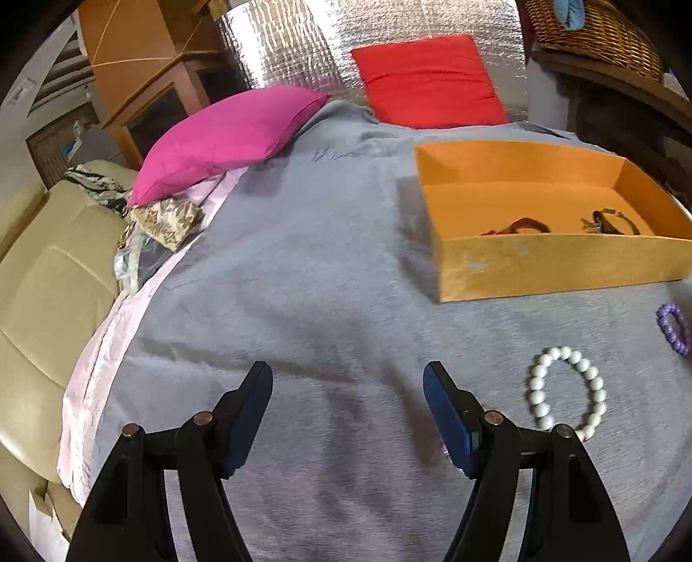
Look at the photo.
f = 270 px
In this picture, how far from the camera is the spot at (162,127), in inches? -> 23.4 inches, roughly.
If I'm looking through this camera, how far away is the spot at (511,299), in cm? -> 18.2 centimetres.
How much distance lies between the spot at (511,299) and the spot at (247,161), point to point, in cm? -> Straight line: 36.5 centimetres.
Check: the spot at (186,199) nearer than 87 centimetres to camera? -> Yes.
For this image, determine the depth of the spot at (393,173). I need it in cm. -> Depth: 36.9 centimetres.
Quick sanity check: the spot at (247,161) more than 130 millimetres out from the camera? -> Yes.
